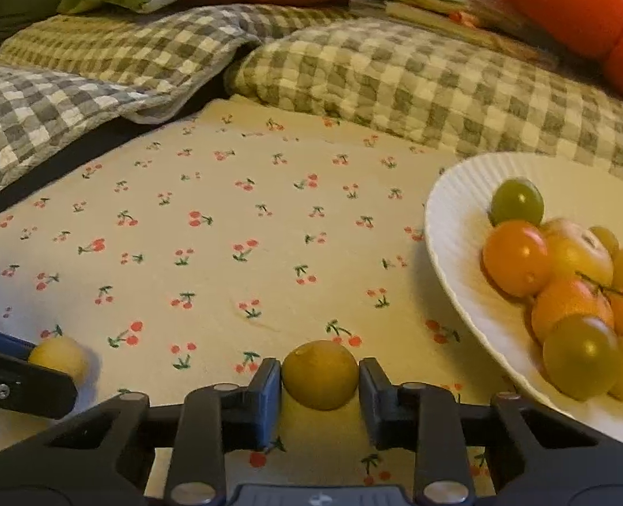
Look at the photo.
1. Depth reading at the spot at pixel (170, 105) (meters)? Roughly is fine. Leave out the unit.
0.34
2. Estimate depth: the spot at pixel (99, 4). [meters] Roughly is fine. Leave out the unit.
0.54
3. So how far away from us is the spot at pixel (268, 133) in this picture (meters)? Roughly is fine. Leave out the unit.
0.34
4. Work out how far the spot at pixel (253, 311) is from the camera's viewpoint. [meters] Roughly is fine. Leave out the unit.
0.20
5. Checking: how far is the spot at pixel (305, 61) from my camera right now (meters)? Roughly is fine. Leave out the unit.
0.35
